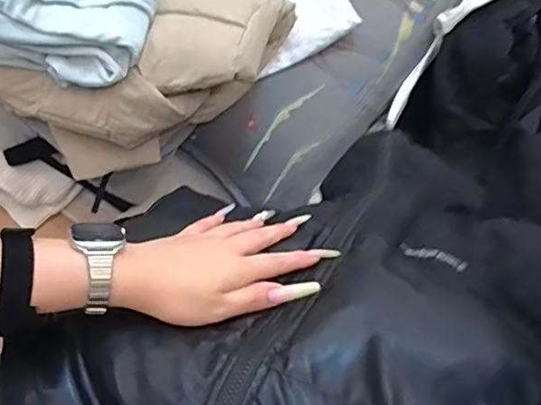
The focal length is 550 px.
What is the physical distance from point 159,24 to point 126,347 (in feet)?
1.57

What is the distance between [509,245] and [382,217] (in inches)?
4.34

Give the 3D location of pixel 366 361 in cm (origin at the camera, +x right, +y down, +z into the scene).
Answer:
(5.8, 10.4, 38.3)

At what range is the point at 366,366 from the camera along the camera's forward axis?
0.38 metres

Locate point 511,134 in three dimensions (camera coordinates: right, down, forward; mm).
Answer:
(340, -103, 896)

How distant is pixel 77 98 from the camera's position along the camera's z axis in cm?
68.3

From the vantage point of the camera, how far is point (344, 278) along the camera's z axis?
0.45m

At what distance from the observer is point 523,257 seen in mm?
527

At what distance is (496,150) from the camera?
906 millimetres

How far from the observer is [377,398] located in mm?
378

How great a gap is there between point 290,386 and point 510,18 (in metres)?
0.71

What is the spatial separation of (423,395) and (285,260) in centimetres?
13.1

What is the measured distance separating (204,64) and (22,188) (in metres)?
0.40

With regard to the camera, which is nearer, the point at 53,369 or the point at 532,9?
the point at 53,369

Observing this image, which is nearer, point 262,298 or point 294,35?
point 262,298

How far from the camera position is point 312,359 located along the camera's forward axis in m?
0.38

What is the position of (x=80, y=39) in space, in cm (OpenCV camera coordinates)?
(-23.9, -20.5, 64.4)

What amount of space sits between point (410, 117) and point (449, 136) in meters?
0.07

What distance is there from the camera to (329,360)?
15.10 inches

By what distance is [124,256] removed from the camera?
37.2 cm
